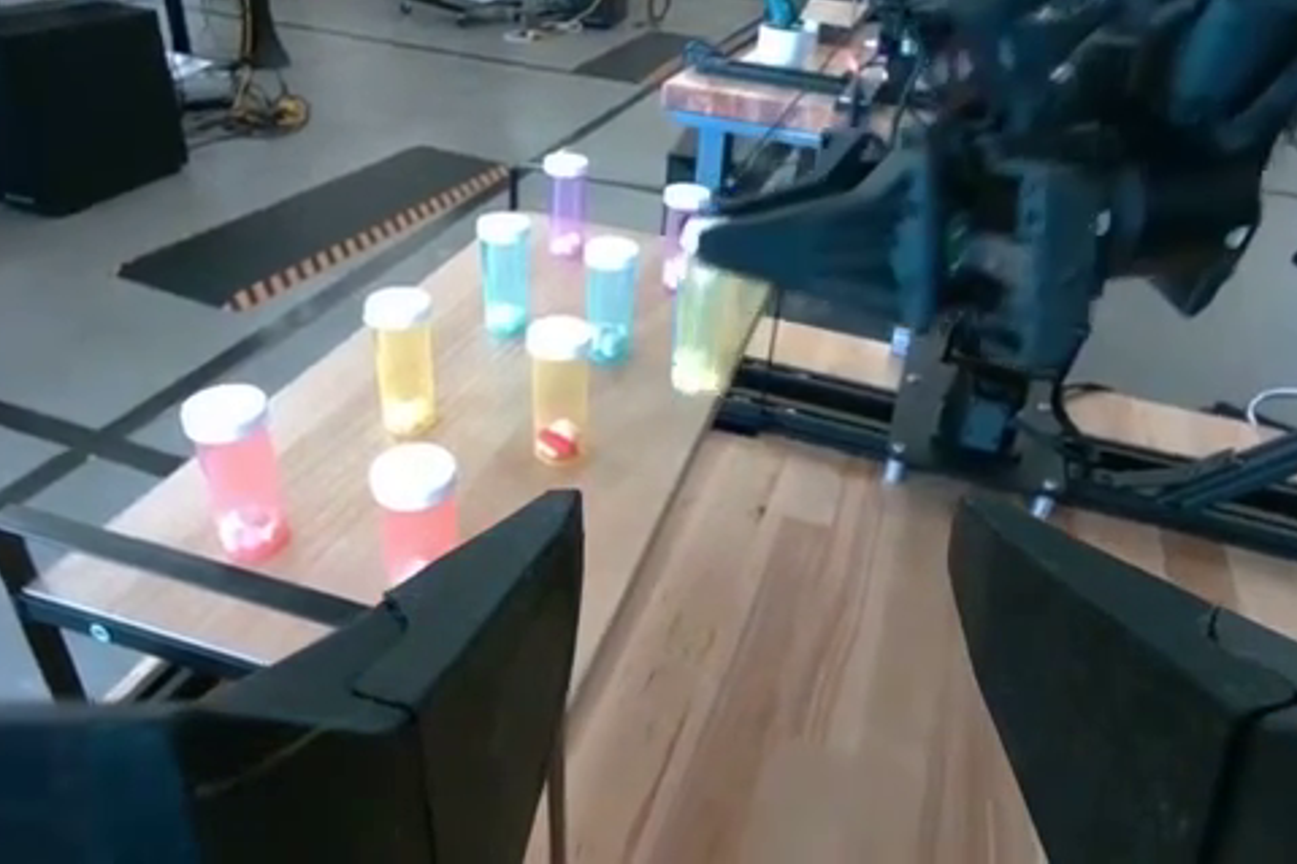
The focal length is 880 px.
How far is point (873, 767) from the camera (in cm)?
43.7
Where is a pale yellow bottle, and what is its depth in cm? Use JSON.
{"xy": [402, 307], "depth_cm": 37.6}
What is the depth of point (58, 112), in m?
2.897
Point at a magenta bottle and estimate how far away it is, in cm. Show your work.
Position in the image: (564, 163)
Endpoints: (565, 150), (565, 255)
Size in pixels = 255 - 150 = 105 px
Real size ≈ 6.7 cm
Depth = focal length × real size / size in pixels = 880 × 6.7 / 105 = 56.2 cm
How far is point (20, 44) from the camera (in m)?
2.752
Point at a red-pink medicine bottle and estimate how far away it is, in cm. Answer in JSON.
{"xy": [226, 413], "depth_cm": 29.7}
